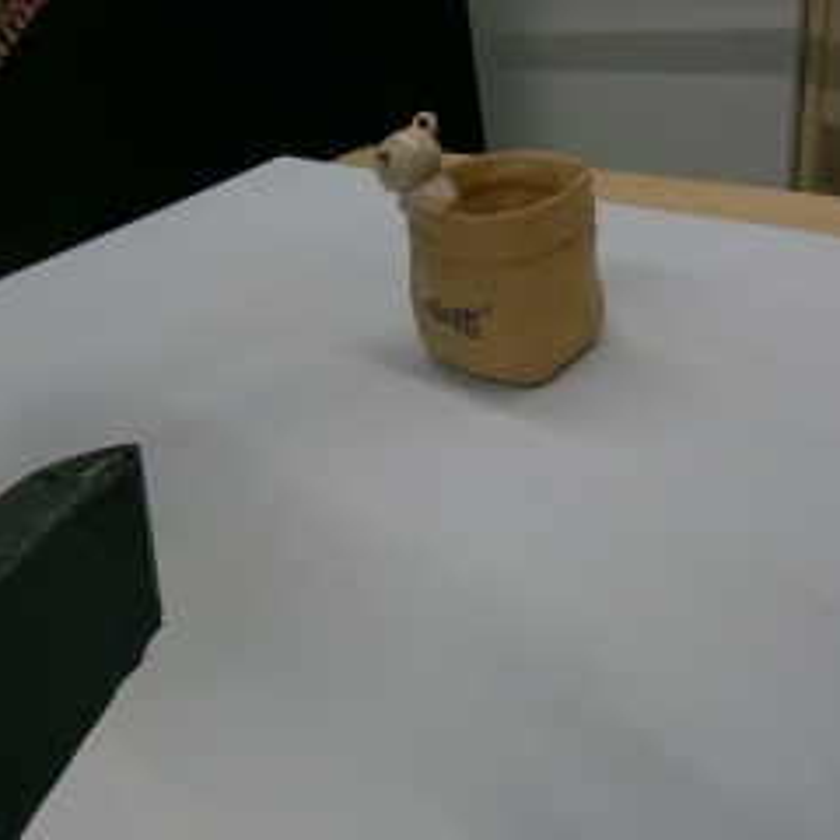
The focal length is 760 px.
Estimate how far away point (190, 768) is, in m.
0.203
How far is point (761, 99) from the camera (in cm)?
139.5
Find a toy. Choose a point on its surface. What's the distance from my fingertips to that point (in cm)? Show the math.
Where the fingertips would meet: at (513, 464), depth ≈ 11.2 cm
Toy: at (411, 152), depth ≈ 29.2 cm
Ahead = object depth − fingertip depth = 29.2 − 11.2 = 18.0 cm
Right of the fingertips ≈ -2.5 cm
Down from the fingertips ≈ -10.9 cm
Total distance = √(ahead² + right² + down²) = √(18.0² + (-2.5)² + (-10.9)²) = 21.2 cm
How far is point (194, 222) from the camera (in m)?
0.594
